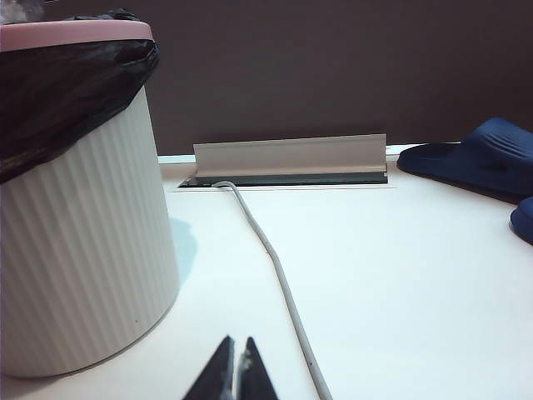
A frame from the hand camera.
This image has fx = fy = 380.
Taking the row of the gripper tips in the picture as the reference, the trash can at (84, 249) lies above it.
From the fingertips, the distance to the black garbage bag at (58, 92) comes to 8.6 in.
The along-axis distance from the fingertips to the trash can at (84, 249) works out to 6.4 in.
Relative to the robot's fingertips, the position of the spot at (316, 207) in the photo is higher.
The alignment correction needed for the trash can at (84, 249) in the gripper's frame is 5.4 in left and 4.0 in down.
